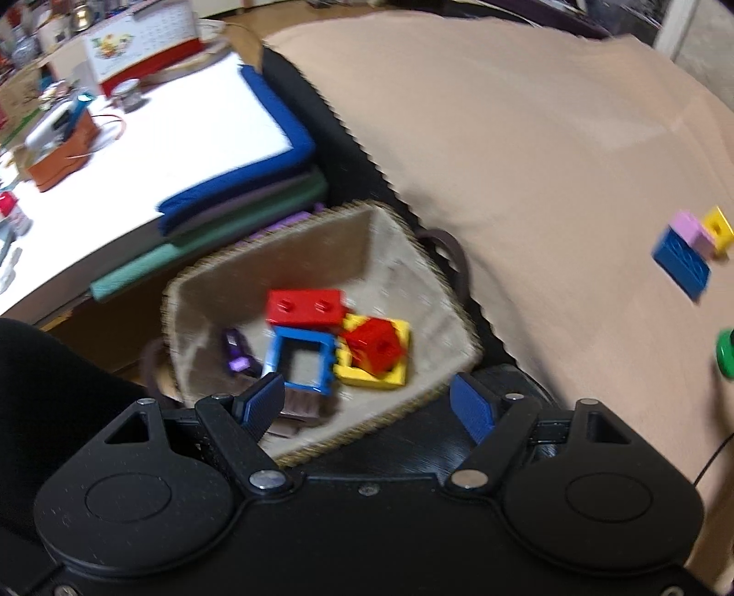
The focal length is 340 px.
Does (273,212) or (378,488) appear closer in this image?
(378,488)

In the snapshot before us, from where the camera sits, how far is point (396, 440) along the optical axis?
0.704ft

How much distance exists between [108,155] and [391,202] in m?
0.481

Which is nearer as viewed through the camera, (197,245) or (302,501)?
(302,501)

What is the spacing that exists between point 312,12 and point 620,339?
2388 mm

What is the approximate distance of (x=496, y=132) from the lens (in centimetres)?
29.9

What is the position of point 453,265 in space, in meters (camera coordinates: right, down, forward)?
(0.068, -0.028, 0.277)

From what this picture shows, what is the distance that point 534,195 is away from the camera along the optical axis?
0.259m

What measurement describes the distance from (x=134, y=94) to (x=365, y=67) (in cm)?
45.8

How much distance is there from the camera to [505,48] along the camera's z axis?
467 mm

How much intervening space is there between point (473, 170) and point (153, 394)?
1.031 ft

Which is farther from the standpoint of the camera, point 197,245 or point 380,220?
point 197,245

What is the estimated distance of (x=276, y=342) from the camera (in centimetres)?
30.5

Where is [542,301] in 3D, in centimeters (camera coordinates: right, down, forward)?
(12.8, 0.2, 23.2)

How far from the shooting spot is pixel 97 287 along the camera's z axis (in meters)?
0.340

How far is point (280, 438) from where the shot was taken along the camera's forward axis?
0.283m

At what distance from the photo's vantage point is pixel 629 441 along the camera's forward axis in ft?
0.210

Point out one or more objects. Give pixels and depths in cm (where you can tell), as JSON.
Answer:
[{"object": "woven basket", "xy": [436, 275], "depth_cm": 28.4}, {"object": "flat red brick", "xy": [305, 307], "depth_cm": 31.6}, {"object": "white table", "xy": [193, 124], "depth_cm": 43.0}, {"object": "red cube", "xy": [374, 344], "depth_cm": 28.5}, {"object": "orange case", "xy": [62, 147]}]
